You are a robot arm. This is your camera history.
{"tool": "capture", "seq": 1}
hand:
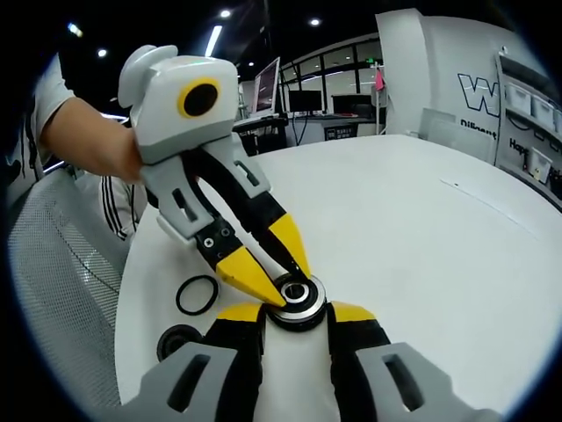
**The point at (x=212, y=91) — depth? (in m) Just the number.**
0.087

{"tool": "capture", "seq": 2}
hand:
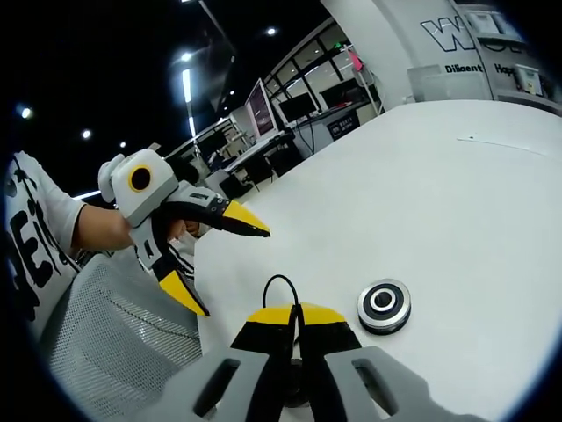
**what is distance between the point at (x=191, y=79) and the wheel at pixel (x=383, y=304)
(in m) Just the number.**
3.359

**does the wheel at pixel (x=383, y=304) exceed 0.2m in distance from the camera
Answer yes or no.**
no

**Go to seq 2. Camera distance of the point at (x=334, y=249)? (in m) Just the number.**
0.216

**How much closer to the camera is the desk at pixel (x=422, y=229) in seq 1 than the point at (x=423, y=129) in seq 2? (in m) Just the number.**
0.186

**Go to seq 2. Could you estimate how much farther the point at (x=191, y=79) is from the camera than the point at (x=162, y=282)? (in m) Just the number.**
1.921

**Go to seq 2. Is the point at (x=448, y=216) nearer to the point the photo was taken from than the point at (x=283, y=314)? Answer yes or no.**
no

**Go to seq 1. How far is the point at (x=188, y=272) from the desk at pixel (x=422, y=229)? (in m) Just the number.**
0.269

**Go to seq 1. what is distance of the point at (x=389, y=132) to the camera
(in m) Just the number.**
2.006

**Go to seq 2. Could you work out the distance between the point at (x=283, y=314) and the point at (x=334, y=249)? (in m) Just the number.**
0.142

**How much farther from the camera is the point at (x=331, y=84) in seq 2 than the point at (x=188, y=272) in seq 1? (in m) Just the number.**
2.723

